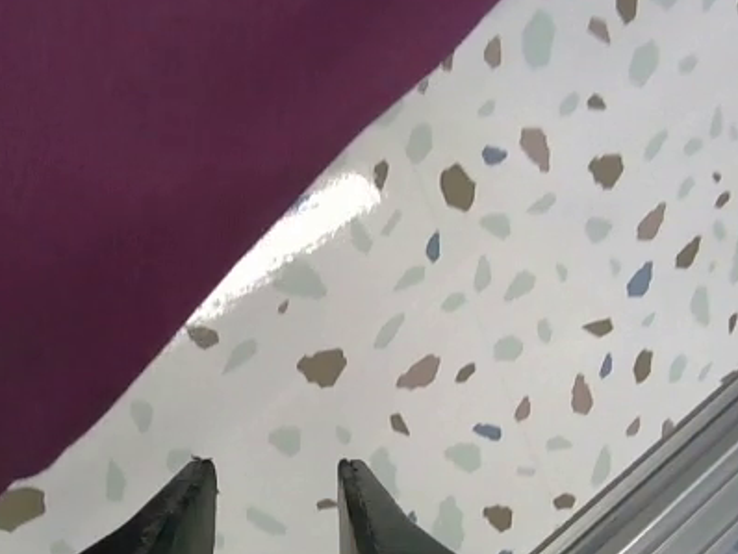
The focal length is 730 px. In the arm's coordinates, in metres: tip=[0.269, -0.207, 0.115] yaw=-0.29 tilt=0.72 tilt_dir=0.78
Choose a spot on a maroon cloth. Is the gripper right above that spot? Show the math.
Maroon cloth: pixel (12, 121)
Spot straight below the gripper: (166, 354)
Error right in the picture ≈ -0.044 m
Error up in the picture ≈ 0.073 m
Picture right, in the arm's axes = (cos(yaw), sin(yaw)) = (cos(-0.29), sin(-0.29)) = (0.958, -0.286)
Picture up, in the arm's axes = (-sin(yaw), cos(yaw)) = (0.286, 0.958)
Move = error right × picture right + error up × picture up = -0.044 × (0.958, -0.286) + 0.073 × (0.286, 0.958) = (-0.021, 0.083) m
Target = tip + move = (0.269, -0.207) + (-0.021, 0.083) = (0.248, -0.124) m
Length of the move = √((-0.021)² + 0.083²) = 0.086 m
Lined up (within 0.02 m)? 0.086 ≥ 0.02, so no
